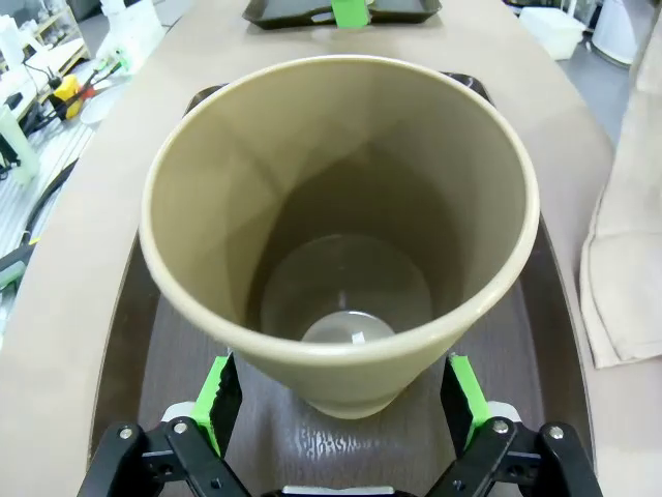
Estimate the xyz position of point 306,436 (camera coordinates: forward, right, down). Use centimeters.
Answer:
(19.2, -1.4, 9.9)

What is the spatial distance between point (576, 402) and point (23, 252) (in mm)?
654

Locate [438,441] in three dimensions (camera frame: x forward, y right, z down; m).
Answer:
(0.185, 0.059, 0.101)

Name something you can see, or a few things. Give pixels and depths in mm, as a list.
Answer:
- tan tumbler (341, 207): 147 mm
- beige cloth (621, 259): 237 mm

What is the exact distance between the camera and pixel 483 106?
3.20 inches

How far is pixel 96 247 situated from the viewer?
0.282 m

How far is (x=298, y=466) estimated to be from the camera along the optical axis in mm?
183

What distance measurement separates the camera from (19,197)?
55.7cm

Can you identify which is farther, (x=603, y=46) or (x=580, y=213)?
(x=603, y=46)

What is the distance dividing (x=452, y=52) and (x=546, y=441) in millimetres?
455

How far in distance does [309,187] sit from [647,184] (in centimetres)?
32.7

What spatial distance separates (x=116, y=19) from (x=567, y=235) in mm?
914

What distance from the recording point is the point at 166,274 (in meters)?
0.066

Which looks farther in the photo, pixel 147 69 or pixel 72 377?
pixel 147 69

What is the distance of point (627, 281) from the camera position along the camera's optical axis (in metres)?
0.227

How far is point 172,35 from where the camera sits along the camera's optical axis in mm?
513

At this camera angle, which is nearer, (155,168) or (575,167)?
(155,168)

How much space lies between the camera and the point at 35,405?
209mm
